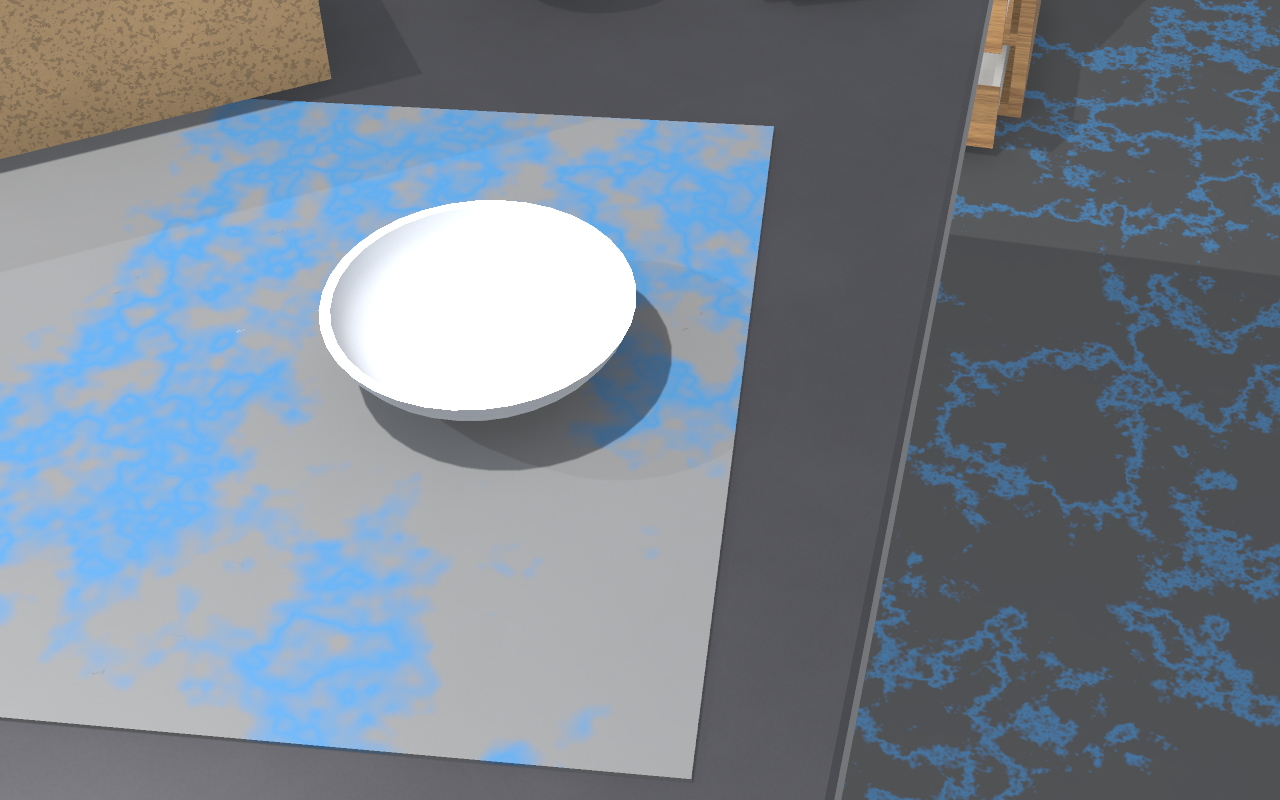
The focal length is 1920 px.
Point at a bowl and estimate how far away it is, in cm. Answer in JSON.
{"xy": [478, 309], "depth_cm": 53.9}
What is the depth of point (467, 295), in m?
0.543
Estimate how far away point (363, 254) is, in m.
0.533
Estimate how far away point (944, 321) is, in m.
1.913
